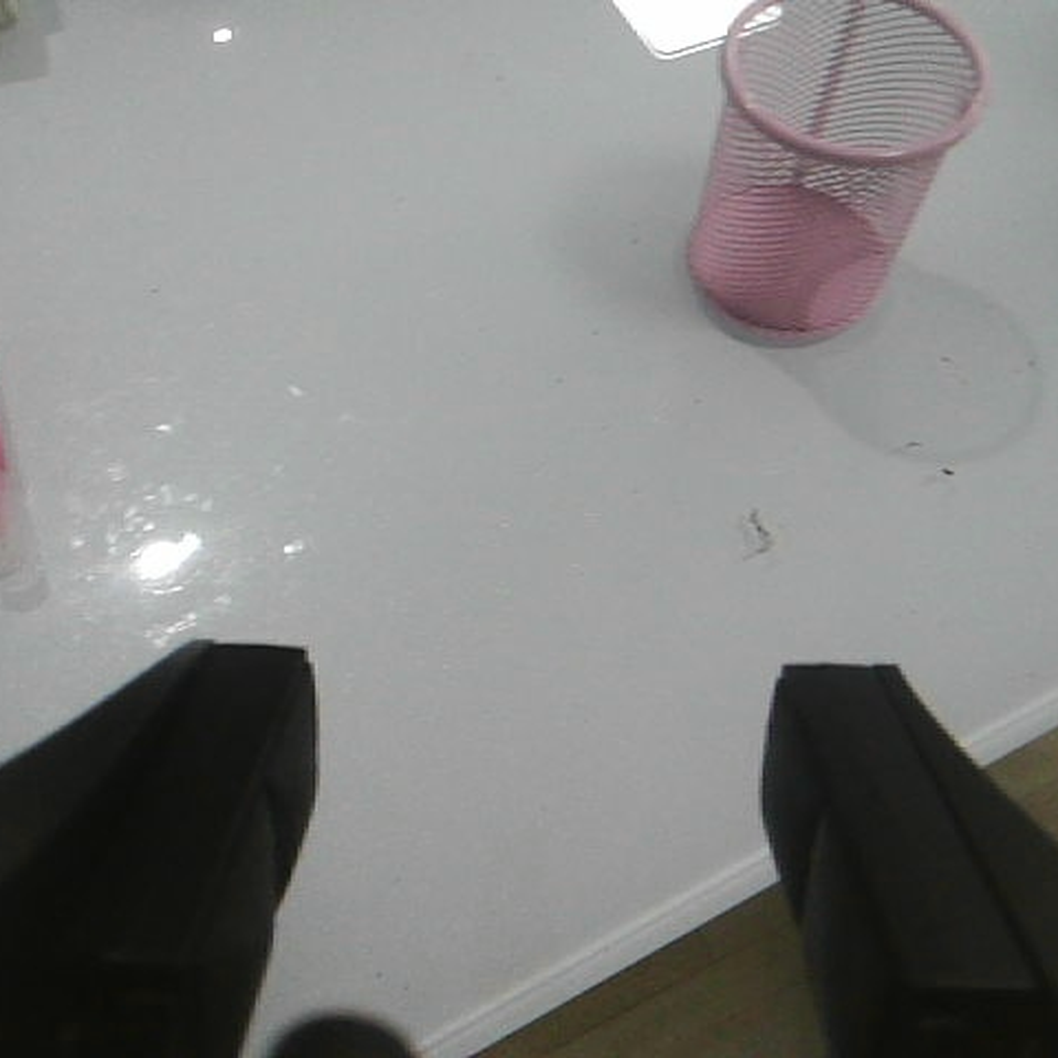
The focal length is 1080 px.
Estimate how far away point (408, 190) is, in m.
0.469
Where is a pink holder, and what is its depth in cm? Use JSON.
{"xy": [849, 93], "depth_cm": 41.7}
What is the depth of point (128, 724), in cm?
9.3
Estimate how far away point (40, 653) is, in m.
0.359
